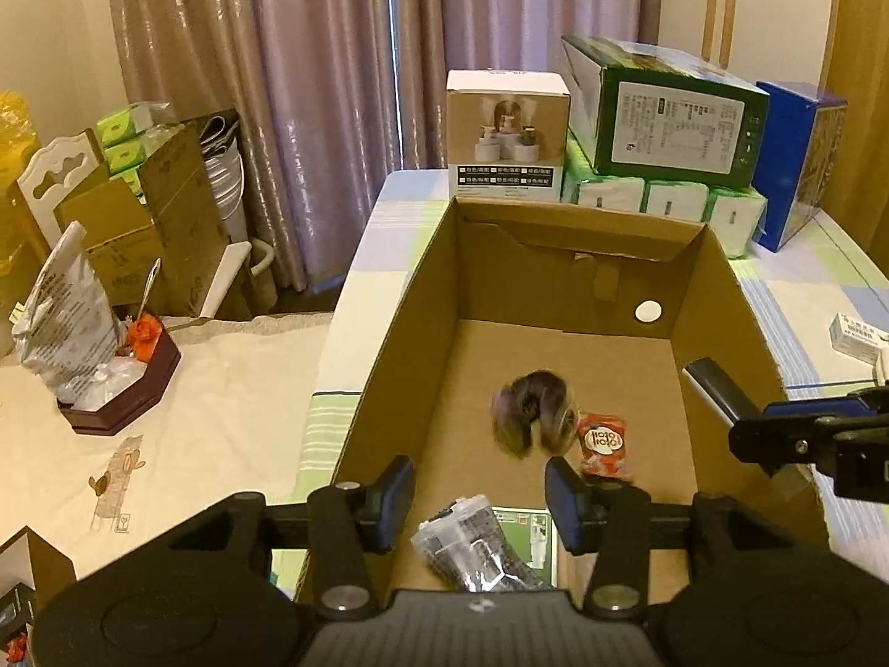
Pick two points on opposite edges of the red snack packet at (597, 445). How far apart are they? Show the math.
True size ≈ 3.2 cm
Edge pixels: (580, 447), (624, 444)
Apparent size = √((624 - 580)² + (447 - 444)²) = 44 px
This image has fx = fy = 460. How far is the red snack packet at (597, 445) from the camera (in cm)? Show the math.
Depth = focal length · true size / apparent size = 460 · 3.2 / 44 = 33.5 cm
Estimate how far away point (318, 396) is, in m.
0.38
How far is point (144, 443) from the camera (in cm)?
64.5
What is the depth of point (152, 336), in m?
0.74
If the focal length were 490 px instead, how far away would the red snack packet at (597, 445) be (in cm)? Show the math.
Depth = focal length · true size / apparent size = 490 · 3.2 / 44 = 35.6 cm
